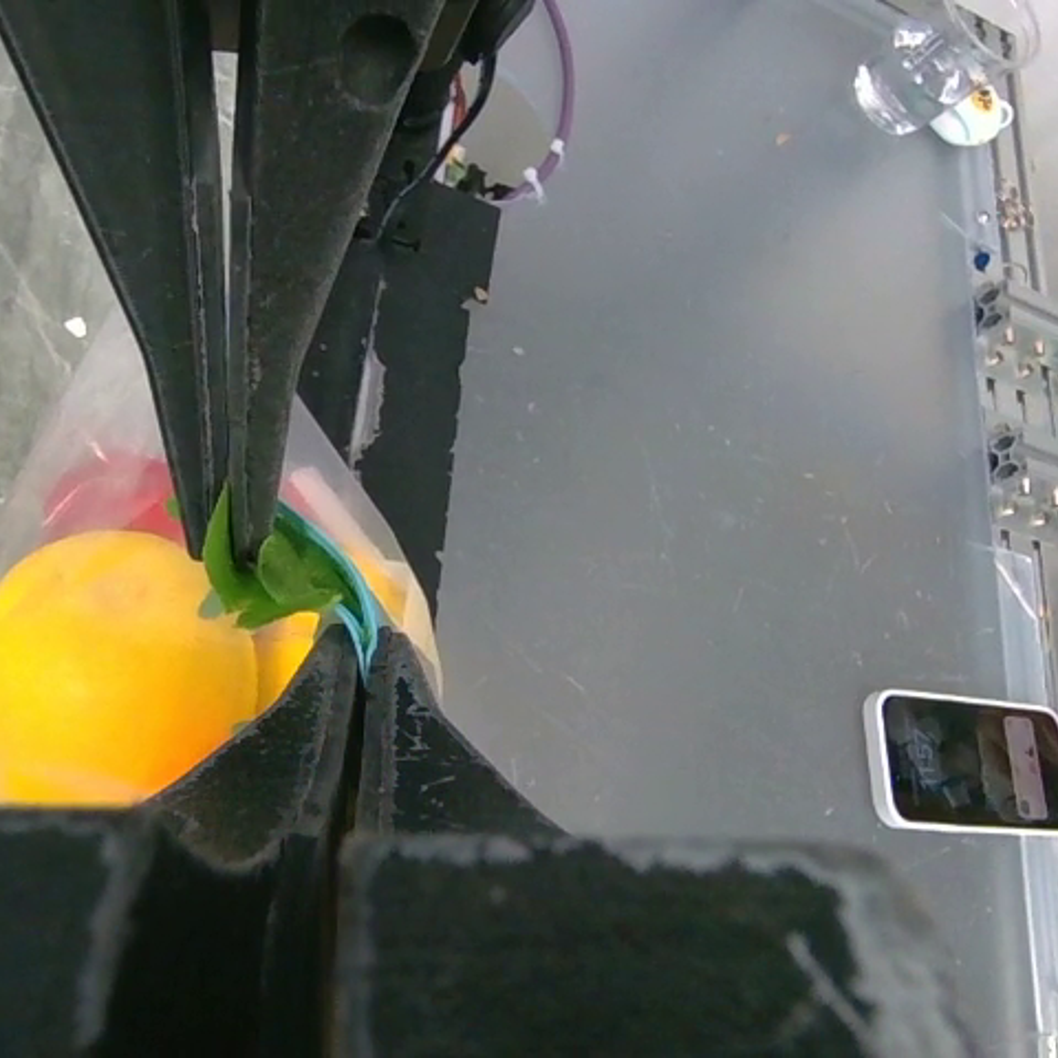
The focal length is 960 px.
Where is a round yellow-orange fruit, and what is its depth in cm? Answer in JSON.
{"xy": [106, 682], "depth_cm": 22.3}
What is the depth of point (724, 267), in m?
0.600
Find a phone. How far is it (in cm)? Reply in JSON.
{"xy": [968, 759], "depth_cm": 54.7}
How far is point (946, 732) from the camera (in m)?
0.546
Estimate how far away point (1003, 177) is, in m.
0.755
